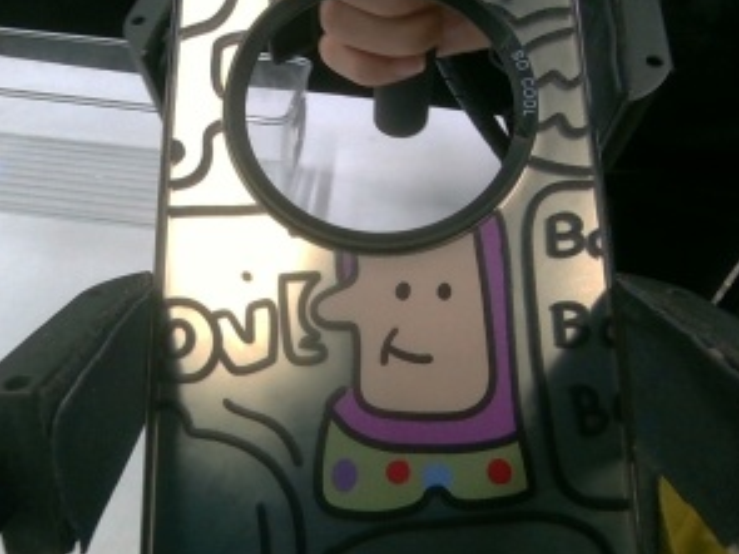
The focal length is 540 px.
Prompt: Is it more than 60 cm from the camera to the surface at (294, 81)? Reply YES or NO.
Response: NO.

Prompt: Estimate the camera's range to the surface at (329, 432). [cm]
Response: About 7.9 cm.

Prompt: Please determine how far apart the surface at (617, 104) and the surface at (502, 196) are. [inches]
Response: About 1.7 in.

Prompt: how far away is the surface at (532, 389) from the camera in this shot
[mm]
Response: About 82 mm.

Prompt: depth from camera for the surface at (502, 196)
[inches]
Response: About 3.5 in.

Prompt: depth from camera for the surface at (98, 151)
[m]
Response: About 0.266 m.

